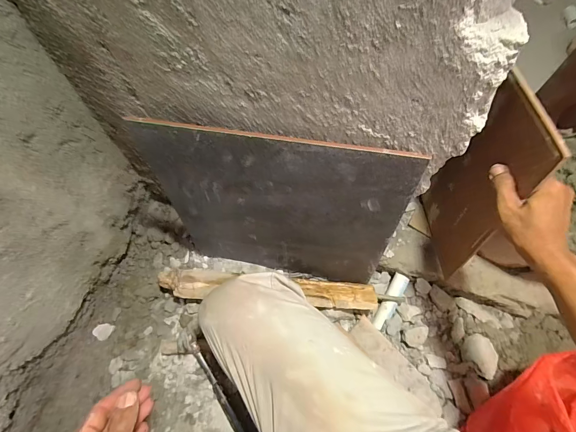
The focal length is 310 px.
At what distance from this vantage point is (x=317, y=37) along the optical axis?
281 mm

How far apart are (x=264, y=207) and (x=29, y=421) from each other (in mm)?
644

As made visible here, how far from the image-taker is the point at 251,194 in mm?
490

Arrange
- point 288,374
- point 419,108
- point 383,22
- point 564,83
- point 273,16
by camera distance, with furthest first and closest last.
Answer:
point 564,83 > point 288,374 > point 419,108 > point 273,16 > point 383,22

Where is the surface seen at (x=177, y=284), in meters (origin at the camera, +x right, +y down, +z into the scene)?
(-0.237, 0.147, 0.656)

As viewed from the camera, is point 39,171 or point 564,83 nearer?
point 39,171

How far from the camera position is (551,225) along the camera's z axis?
0.353m

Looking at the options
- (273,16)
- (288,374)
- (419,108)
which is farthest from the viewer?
(288,374)

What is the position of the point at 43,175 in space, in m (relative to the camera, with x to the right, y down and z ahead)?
(-0.380, -0.064, 0.476)

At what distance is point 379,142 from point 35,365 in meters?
0.730

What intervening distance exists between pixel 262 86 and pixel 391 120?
0.151 m

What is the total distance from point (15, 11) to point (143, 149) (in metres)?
0.208

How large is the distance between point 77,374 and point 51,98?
58.7 cm

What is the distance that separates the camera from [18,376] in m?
0.545

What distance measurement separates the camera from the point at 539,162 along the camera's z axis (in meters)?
0.340

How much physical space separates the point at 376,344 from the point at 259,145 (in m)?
0.530

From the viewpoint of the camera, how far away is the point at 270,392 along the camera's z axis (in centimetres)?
41.5

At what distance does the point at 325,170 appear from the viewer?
0.408 metres

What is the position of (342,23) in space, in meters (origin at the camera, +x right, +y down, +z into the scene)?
(0.047, -0.166, 0.264)

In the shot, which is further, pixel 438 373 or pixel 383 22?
pixel 438 373

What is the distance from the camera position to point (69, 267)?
580 millimetres

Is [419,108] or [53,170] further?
[53,170]

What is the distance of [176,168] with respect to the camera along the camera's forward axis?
471mm
